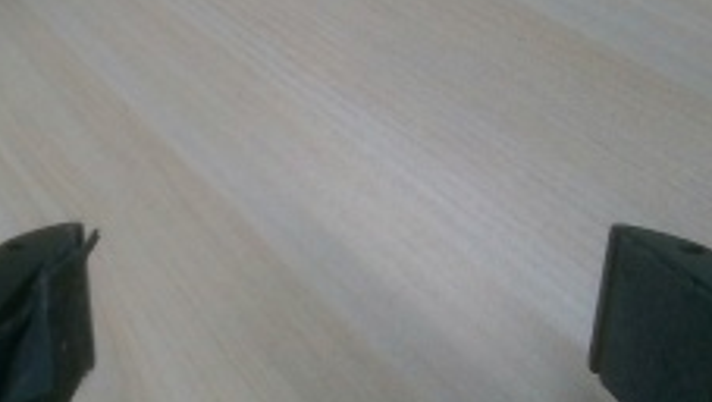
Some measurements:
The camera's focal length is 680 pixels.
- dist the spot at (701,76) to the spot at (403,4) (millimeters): 70
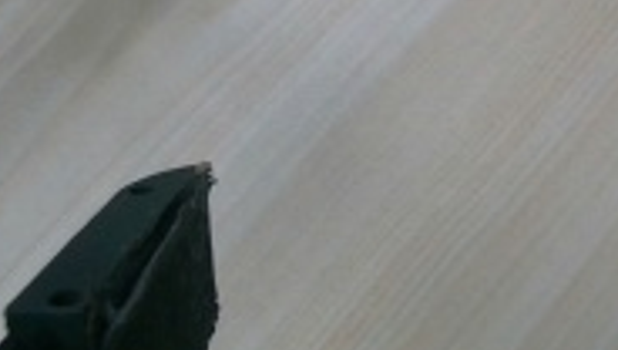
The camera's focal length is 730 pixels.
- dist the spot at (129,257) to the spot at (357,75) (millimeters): 147
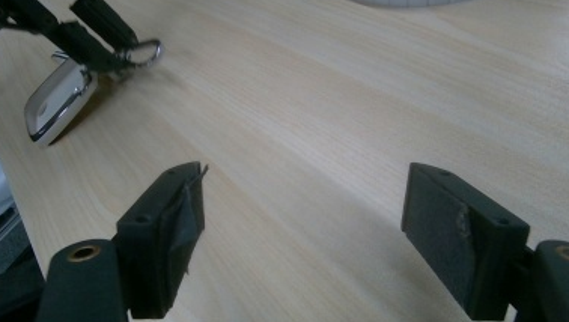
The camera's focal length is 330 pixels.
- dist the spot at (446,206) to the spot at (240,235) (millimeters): 97
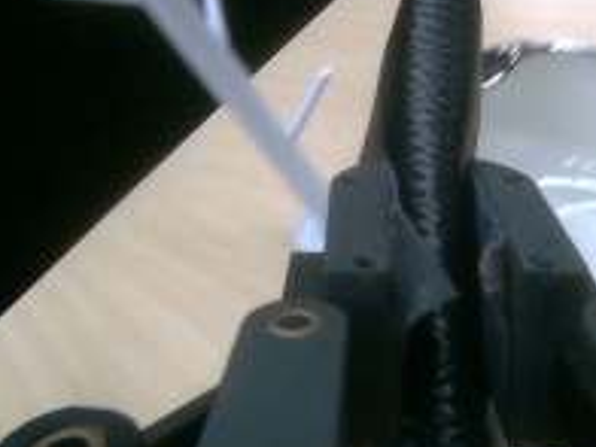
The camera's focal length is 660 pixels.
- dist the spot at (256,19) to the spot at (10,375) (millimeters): 818
